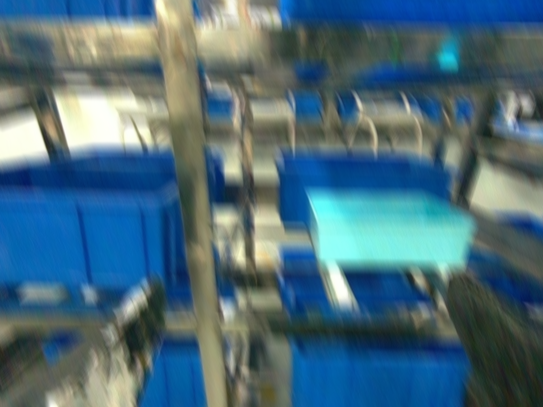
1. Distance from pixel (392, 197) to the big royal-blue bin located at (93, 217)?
Close to 678 millimetres.
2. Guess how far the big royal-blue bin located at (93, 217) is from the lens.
About 533 millimetres.
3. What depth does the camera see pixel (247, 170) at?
Approximately 1186 millimetres.
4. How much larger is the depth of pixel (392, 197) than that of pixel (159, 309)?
Pixel (392, 197) sits 788 millimetres further back.
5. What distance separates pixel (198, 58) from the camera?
Close to 347 millimetres.
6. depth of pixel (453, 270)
722 millimetres.
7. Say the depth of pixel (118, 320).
78 millimetres from the camera.
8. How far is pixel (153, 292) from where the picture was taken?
The camera is 89 millimetres from pixel (153, 292).
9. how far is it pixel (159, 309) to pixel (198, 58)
Close to 316 millimetres.
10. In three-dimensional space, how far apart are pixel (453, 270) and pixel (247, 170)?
716 millimetres
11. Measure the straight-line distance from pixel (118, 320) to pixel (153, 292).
Looks like 13 millimetres.
